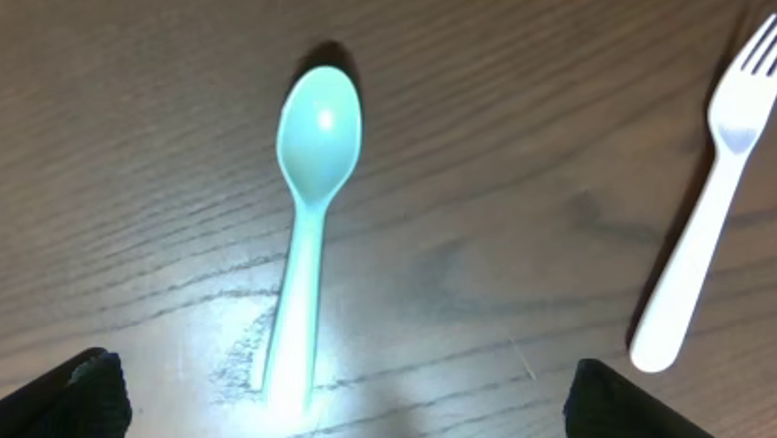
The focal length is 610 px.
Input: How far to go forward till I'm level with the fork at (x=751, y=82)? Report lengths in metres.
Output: 0.166
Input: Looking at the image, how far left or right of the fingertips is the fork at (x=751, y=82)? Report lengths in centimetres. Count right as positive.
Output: 16.4
